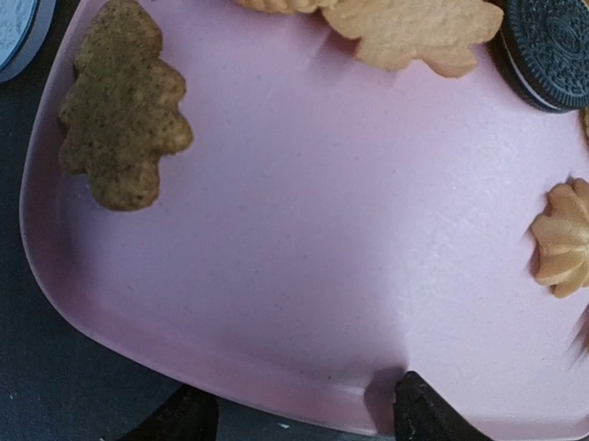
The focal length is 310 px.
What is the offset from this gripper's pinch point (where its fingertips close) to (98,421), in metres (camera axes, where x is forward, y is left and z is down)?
(0.007, 0.093, 0.033)

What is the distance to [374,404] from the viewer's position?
0.092 metres

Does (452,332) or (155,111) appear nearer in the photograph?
(155,111)

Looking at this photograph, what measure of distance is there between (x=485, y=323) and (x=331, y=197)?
69mm

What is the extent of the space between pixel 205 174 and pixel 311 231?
30 mm

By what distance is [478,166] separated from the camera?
0.249ft

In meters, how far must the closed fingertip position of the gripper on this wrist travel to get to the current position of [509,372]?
0.082

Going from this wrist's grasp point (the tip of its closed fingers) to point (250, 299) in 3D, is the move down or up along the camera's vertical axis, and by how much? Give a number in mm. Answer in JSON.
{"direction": "up", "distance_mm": 34}

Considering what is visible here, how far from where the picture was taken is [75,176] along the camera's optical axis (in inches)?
2.84

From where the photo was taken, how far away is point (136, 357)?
7.6 centimetres

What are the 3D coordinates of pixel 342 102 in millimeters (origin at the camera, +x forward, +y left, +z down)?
(71, -10, -31)

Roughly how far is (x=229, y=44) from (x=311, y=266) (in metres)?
0.061

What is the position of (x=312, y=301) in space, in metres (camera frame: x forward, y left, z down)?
(0.084, -0.003, 0.020)

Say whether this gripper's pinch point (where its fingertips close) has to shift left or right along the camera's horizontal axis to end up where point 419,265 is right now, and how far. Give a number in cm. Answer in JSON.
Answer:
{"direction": "right", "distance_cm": 3.2}

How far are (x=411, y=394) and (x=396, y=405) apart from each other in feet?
0.050

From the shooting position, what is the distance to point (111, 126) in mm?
61

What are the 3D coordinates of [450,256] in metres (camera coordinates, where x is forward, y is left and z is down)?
(0.082, -0.043, 0.008)

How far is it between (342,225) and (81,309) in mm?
82

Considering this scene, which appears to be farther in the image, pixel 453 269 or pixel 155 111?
pixel 453 269

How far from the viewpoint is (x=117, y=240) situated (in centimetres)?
7.7

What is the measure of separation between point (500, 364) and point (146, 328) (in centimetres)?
12.5

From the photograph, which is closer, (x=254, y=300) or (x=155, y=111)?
(x=155, y=111)

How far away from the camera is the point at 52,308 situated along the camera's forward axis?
8.6 cm

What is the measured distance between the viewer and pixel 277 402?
0.083 m

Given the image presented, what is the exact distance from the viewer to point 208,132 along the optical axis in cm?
7.2
